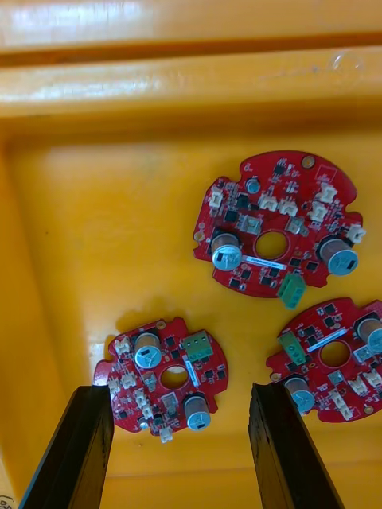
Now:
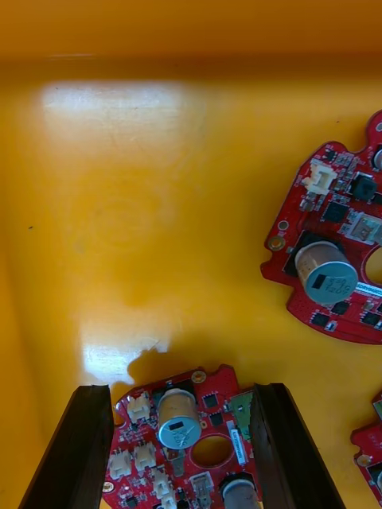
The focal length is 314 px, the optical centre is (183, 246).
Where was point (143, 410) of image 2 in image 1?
[125, 347]
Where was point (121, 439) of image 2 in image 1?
[113, 370]
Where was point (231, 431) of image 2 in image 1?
[186, 362]
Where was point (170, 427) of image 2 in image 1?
[142, 353]
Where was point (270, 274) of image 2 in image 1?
[199, 255]
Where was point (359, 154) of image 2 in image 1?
[238, 182]
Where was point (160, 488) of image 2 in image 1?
[140, 401]
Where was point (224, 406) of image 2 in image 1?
[179, 345]
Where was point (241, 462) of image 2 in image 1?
[195, 385]
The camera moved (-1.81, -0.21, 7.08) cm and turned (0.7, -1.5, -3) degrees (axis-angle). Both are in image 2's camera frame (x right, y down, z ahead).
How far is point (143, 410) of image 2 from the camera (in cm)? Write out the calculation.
In image 1: (125, 347)
Lens distortion: small
Without the rotation = (125, 347) rotated by (-0.7, 1.5, 3) degrees = (128, 348)
Parallax in y = 348 - 410 = -62 px
Pixels from centre = 348 - 246 = 102 px
Depth = (focal length · move down - pixels from centre · move ahead) / parallax = (314 · (-0.21) - 102 · 7.08) / (-62) = (-65.94 - 722.16) / (-62) = -788.1 / (-62) = 12.7 cm
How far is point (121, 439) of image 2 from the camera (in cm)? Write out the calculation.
In image 1: (113, 370)
Lens distortion: small
Without the rotation = (113, 370) rotated by (-0.7, 1.5, 3) degrees = (115, 370)
Parallax in y = 370 - 439 = -69 px
Pixels from centre = 370 - 246 = 124 px
Depth = (focal length · move down - pixels from centre · move ahead) / parallax = (314 · (-0.21) - 124 · 7.08) / (-69) = (-65.94 - 877.92) / (-69) = -943.86 / (-69) = 13.7 cm
